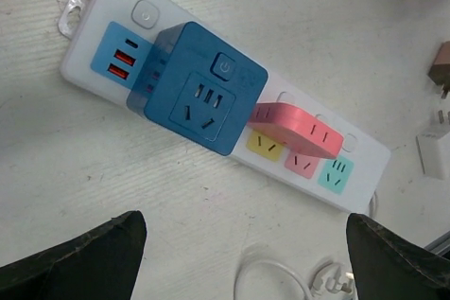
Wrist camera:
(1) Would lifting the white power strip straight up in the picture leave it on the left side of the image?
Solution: no
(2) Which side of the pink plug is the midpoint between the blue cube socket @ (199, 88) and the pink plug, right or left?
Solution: left
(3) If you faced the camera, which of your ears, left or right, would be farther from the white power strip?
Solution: right
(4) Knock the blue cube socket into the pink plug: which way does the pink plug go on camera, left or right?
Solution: right
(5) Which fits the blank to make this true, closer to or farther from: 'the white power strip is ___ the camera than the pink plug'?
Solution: farther from
